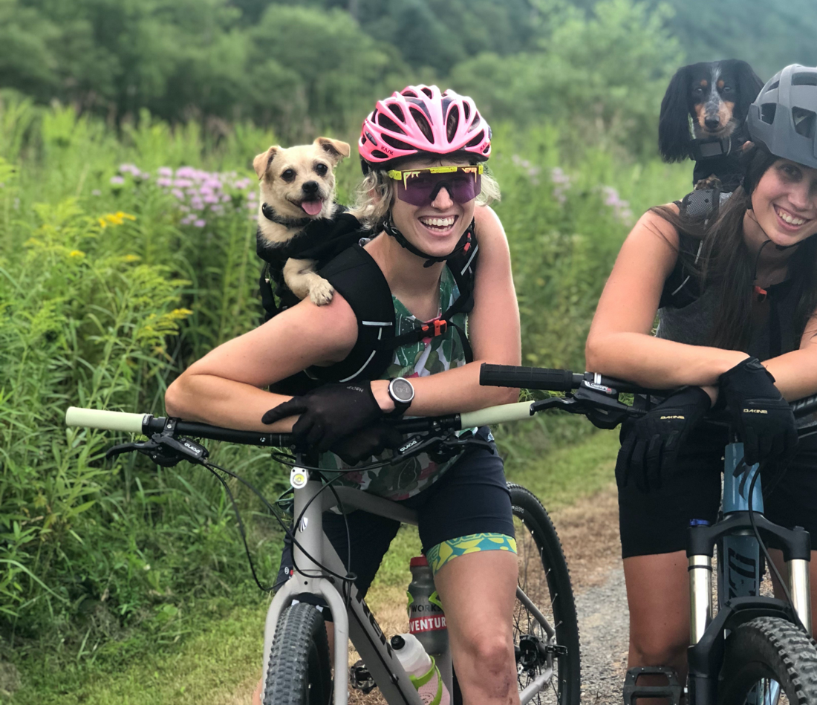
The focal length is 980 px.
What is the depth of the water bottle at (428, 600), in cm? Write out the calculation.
Opposite edges: (417, 556), (432, 655)
Actual size ≈ 30.1 cm
Apparent size = √((432 − 417)² + (655 − 556)²) = 100 px
Distance from the camera = focal length × actual size ÷ apparent size = 980 × 30.1 ÷ 100 = 295.0 cm
